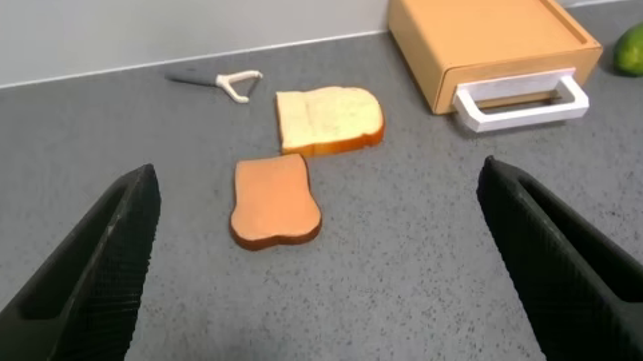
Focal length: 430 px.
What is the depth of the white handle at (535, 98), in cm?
50.8
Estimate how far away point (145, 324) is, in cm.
41.6
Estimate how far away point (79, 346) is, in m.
0.075
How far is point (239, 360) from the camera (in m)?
0.390
